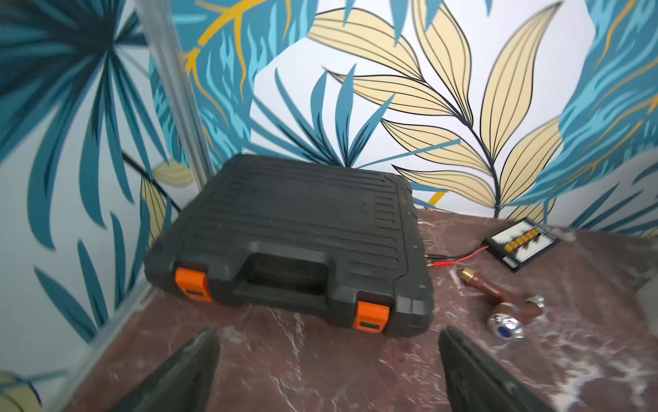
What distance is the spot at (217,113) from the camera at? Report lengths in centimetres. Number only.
44.6
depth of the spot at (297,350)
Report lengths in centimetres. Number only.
28.8
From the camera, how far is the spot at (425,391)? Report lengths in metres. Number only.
0.265
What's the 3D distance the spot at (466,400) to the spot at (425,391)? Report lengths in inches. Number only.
9.5
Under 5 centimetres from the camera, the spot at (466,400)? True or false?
False.
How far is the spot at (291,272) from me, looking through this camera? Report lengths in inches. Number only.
12.4
